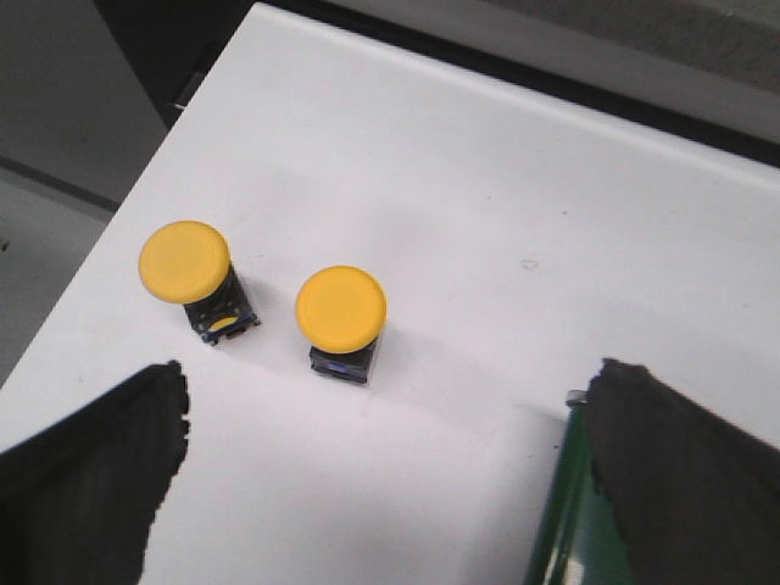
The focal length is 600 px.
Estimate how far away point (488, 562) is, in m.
0.27
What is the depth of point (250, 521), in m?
0.28
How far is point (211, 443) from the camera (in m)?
0.29
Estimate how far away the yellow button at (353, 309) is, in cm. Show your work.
True size ~ 3.6 cm
Edges: (296, 309), (385, 309)
Size in pixels = 385 - 296 = 89 px
Depth = focal length * true size / size in pixels = 600 * 3.6 / 89 = 24.3 cm
